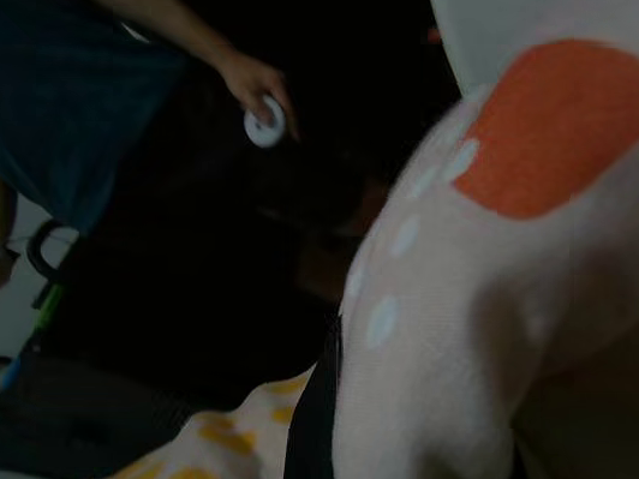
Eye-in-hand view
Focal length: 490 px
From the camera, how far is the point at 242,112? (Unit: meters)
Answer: The depth is 0.798 meters.
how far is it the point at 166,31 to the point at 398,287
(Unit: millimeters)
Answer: About 789 millimeters apart.
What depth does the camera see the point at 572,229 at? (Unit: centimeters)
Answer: It's roughly 5.5 centimeters from the lens.
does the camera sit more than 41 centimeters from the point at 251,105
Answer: yes
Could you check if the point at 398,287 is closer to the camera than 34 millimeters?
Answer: no
